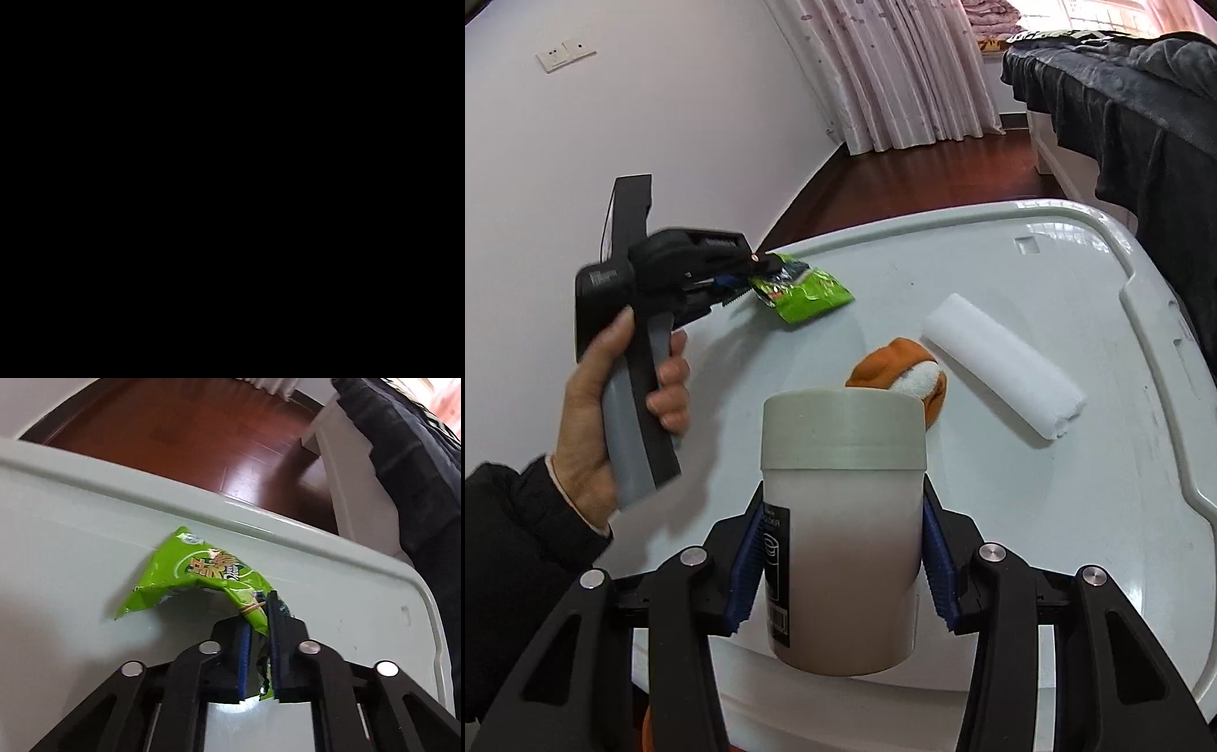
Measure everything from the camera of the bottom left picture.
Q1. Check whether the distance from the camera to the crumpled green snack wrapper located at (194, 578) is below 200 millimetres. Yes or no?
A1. yes

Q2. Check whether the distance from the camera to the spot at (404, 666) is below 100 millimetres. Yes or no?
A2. no

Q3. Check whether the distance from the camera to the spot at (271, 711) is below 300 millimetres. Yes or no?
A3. yes

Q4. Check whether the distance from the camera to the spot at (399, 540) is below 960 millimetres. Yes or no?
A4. yes

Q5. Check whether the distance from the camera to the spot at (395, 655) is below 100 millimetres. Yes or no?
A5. no

